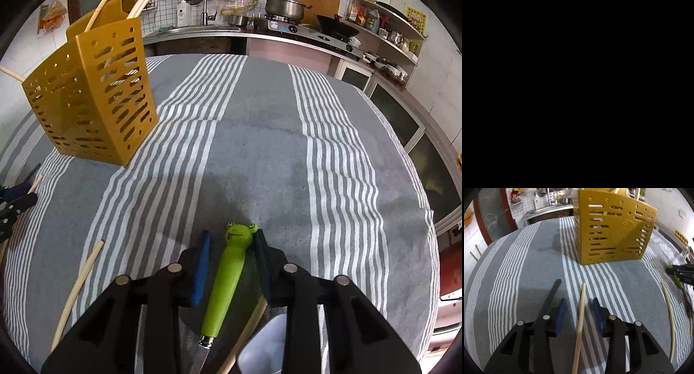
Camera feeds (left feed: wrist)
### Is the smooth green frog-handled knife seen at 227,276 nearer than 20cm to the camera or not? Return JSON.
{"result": true}

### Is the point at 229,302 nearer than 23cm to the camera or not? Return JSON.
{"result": true}

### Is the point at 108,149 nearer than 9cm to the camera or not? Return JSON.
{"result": false}

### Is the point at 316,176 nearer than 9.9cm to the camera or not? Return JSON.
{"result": false}

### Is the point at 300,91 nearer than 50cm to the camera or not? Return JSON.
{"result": true}

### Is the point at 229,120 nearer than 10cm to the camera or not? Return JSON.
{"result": false}

